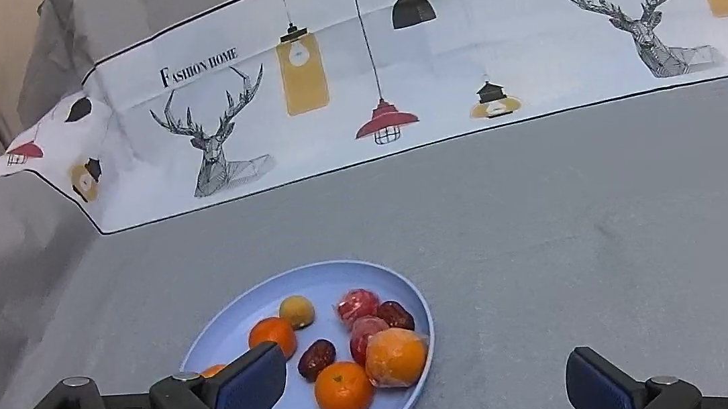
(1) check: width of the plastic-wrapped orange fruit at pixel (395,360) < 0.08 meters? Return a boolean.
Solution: true
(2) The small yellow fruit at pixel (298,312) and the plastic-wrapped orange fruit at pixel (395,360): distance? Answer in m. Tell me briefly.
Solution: About 0.120 meters.
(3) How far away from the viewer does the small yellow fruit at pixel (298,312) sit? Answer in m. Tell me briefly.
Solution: Around 0.383 meters.
